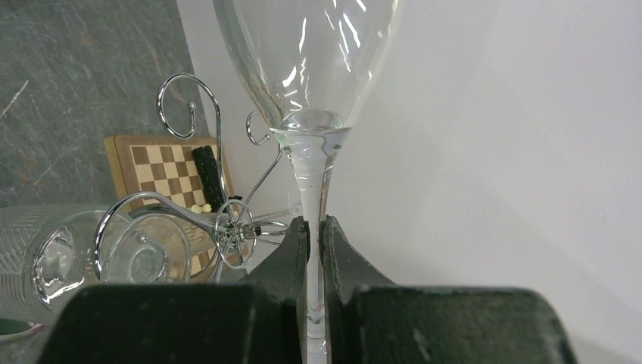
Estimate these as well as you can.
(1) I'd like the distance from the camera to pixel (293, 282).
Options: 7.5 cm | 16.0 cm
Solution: 7.5 cm
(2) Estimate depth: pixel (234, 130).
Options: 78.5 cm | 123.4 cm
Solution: 78.5 cm
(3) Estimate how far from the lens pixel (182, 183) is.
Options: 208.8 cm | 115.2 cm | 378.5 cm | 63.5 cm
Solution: 63.5 cm
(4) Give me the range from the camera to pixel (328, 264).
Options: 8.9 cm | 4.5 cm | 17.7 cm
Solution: 8.9 cm
